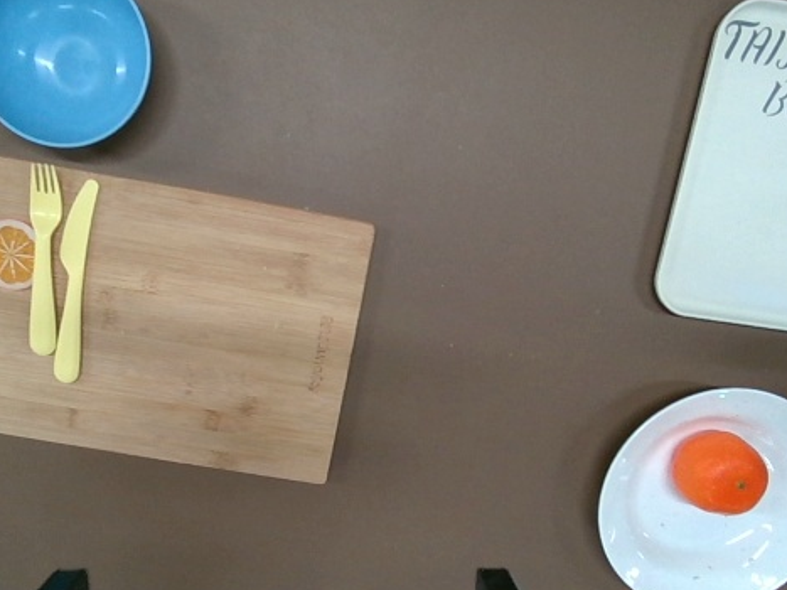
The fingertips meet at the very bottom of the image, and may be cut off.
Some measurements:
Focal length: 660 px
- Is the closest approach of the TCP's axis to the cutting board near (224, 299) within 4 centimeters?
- No
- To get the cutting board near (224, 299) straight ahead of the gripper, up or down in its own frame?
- Up
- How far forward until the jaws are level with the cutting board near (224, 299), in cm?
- About 40.0 centimeters
